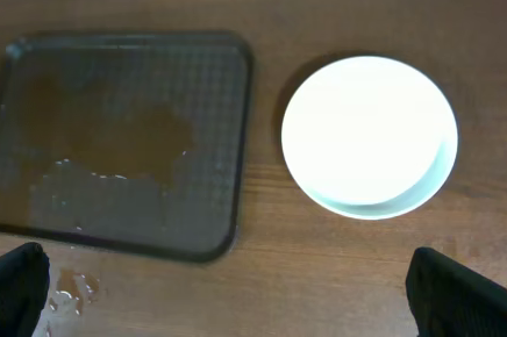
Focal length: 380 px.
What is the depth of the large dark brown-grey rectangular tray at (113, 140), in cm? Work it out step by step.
Physical span ≈ 30.5 cm
Opposite edges: (97, 245), (123, 34)
Span in the image = √((123 − 97)² + (245 − 34)²) = 213 px
Distance from the camera = focal length × physical span ÷ span in the image = 380 × 30.5 ÷ 213 = 54.4 cm
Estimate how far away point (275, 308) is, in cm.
42.6
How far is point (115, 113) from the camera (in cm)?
54.0
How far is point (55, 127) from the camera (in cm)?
55.8
